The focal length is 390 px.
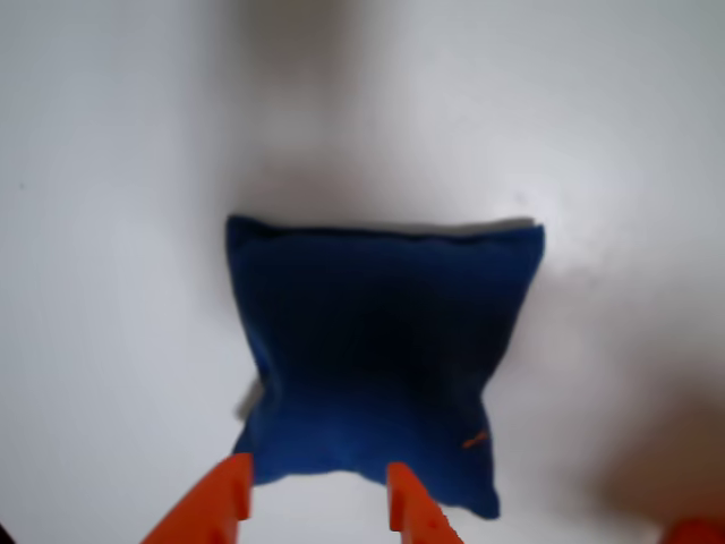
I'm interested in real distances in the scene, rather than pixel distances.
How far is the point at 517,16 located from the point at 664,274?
0.328 ft

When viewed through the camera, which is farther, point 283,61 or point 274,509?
point 274,509

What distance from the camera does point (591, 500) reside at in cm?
16.2

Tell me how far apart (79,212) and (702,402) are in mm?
258

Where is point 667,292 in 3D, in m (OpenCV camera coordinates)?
(0.107, 0.005, 0.137)

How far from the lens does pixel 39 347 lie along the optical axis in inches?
7.38

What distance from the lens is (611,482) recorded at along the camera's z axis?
15.9 cm

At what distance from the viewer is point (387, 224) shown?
154 mm

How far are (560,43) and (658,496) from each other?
0.180 m

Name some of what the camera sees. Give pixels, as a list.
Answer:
- blue bag (378, 367)

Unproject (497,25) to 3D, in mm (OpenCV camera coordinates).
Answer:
(45, -82, 128)

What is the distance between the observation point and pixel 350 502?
182 millimetres

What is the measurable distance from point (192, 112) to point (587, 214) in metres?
0.147

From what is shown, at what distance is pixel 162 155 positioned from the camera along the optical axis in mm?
153

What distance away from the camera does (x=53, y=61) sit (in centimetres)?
14.4

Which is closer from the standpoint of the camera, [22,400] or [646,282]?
[646,282]

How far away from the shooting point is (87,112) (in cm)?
14.9
